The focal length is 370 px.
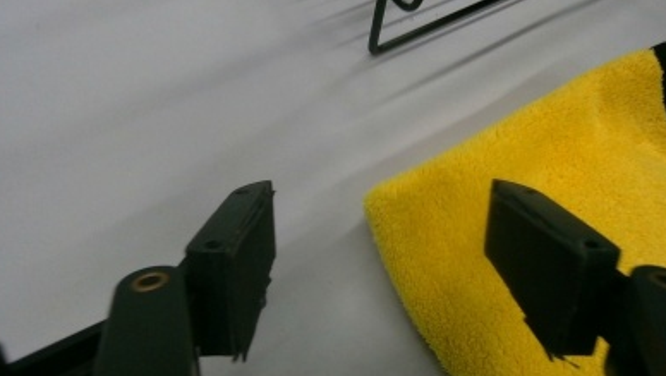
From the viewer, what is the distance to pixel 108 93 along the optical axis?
0.160 m

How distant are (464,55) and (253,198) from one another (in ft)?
0.484

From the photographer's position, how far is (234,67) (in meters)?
0.172

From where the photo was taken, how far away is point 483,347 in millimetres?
98

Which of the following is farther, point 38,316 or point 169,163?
point 169,163

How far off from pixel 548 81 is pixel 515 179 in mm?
84

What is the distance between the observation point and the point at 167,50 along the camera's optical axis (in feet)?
0.568

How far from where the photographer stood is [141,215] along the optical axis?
138 millimetres

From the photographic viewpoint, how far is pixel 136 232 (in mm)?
135

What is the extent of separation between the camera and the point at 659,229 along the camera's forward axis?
136 millimetres

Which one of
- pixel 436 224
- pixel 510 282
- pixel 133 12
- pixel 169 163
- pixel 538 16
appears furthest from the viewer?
pixel 538 16

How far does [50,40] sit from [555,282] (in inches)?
8.48

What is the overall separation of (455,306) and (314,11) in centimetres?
16.0

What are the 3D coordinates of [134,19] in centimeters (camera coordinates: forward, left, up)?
(18.0, 9.5, 8.1)

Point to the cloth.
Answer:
(577, 141)

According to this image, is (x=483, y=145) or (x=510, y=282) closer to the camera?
(x=510, y=282)

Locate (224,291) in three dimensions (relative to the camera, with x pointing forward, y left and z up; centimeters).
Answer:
(6.8, 2.0, -1.9)

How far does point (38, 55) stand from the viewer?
0.544 ft
